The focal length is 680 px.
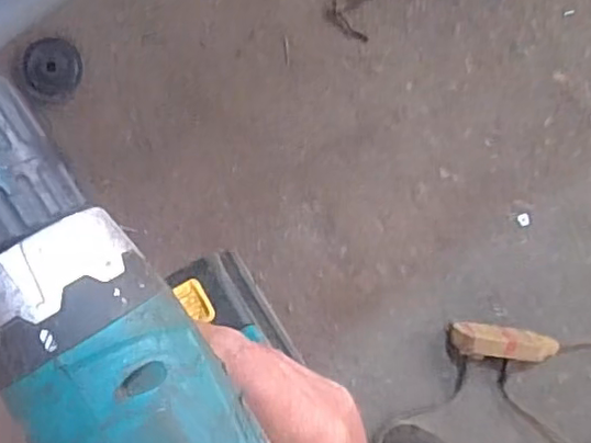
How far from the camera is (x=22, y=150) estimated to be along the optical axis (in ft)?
0.506

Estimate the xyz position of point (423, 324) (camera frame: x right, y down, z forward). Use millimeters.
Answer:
(212, 175, 1159)

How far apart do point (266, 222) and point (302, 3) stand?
14.45 inches

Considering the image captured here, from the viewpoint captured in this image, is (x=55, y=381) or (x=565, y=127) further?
(x=565, y=127)

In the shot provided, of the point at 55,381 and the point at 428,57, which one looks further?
the point at 428,57

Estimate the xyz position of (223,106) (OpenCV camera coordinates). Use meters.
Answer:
(-0.119, -0.184, 1.117)

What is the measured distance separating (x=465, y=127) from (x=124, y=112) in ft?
1.864

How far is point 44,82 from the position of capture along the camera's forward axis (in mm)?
1064

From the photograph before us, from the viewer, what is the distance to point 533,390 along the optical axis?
1.182 metres

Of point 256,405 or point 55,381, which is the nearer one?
point 55,381

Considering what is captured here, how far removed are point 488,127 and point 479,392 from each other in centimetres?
44.6

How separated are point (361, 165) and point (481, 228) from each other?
0.765 feet

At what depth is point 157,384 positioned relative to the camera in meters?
0.148

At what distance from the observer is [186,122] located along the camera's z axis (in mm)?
1111

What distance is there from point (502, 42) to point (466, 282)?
1.335 ft

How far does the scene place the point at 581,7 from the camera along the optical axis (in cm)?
124.2

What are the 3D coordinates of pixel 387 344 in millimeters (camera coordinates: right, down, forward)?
(152, 209, 1148)

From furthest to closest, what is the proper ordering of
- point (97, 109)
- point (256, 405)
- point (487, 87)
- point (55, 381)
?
point (487, 87) → point (97, 109) → point (256, 405) → point (55, 381)

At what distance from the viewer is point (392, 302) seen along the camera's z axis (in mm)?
1154

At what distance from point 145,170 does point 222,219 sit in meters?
0.148

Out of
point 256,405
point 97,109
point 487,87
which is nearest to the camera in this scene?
point 256,405

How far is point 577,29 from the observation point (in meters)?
1.244

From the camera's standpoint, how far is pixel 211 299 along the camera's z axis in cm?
31.3
